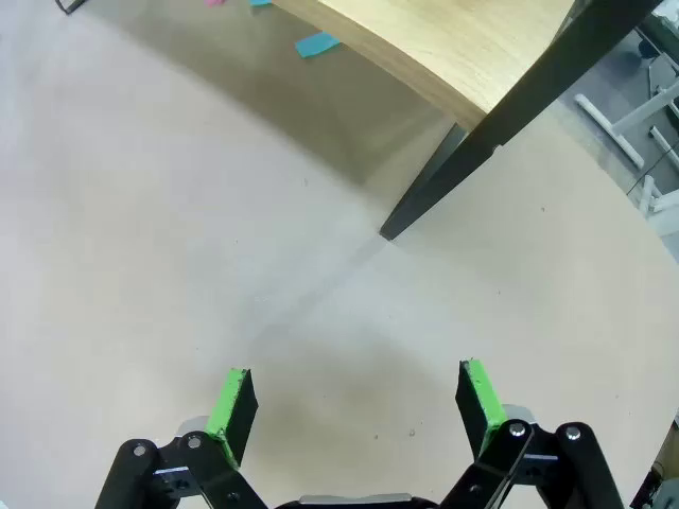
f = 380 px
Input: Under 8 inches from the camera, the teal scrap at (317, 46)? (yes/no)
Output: no
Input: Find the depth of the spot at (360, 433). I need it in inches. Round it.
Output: 10
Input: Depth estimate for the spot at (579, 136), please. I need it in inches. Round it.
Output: 54
